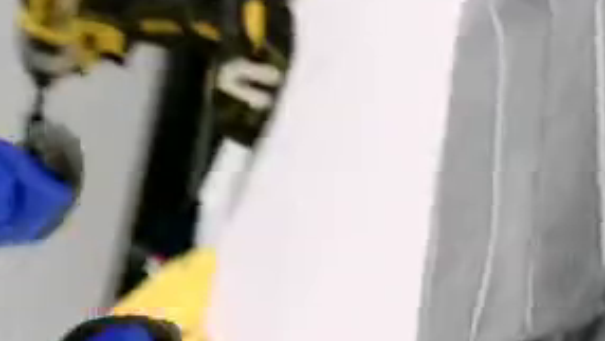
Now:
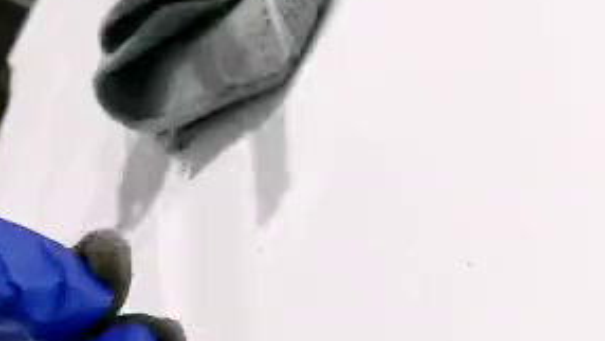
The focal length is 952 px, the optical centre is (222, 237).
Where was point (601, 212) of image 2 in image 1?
out of view
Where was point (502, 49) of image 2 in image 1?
out of view
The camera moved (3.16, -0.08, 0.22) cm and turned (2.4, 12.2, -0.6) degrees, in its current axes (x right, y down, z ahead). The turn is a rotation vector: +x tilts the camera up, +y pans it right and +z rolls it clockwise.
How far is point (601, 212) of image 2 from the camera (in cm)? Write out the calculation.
Match in image 1: out of view, so can't triangulate
Depth ≈ 16.6 cm
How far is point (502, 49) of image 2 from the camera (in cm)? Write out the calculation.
Match in image 1: out of view, so can't triangulate
Depth ≈ 20.5 cm
